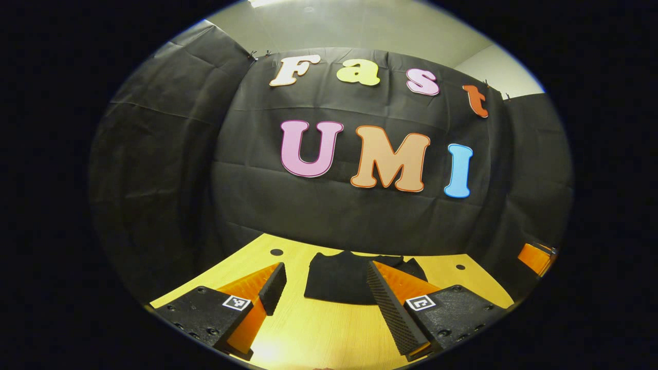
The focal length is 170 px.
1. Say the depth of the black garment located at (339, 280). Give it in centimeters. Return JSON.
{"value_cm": 42.0}
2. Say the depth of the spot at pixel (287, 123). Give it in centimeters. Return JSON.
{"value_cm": 74.0}
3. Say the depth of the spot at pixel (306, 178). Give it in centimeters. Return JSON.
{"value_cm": 72.6}
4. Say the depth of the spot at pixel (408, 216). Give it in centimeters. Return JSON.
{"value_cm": 65.1}
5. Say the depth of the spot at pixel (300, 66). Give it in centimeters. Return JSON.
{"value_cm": 71.4}
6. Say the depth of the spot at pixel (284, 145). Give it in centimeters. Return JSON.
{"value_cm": 74.8}
